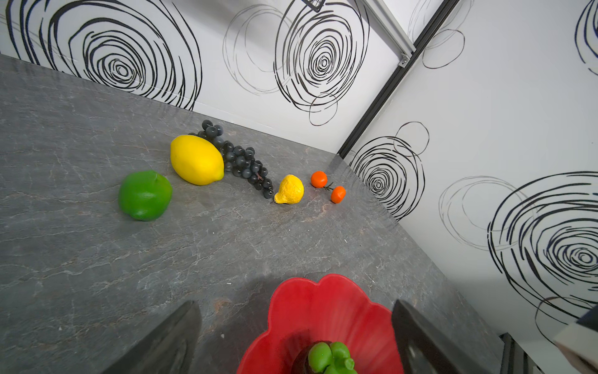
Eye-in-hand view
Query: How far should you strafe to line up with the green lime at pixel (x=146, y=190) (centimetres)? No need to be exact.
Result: Left by 17 centimetres.
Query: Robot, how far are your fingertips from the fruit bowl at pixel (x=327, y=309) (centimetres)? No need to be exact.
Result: 21 centimetres.
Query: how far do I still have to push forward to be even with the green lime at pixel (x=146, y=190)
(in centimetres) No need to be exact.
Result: 15 centimetres.
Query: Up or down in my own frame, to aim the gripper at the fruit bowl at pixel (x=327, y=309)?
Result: Down.
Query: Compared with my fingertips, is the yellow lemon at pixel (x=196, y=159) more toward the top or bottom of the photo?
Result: Top.
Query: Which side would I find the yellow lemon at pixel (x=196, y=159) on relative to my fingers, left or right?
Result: Left.
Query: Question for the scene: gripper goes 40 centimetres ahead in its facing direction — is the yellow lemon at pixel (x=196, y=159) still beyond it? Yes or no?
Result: No.
